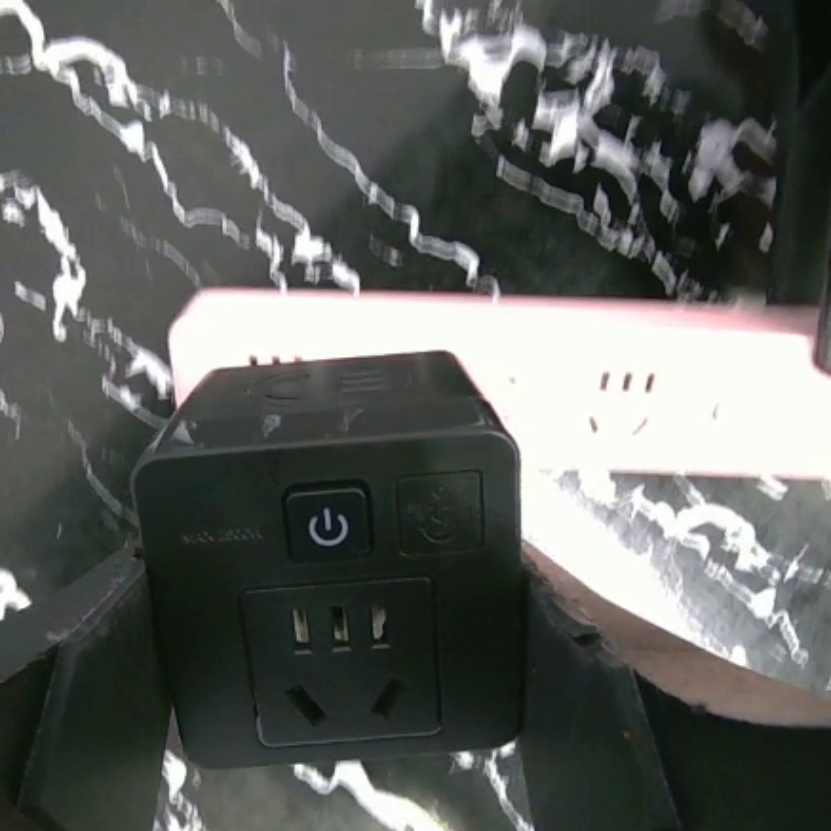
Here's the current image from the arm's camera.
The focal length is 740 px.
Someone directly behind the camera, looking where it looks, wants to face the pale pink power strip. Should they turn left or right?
right
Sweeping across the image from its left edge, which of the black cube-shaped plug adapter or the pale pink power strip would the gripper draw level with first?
the black cube-shaped plug adapter
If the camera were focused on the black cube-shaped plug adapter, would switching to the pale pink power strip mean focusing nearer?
no
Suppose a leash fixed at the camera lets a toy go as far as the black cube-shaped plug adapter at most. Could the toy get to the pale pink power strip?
no
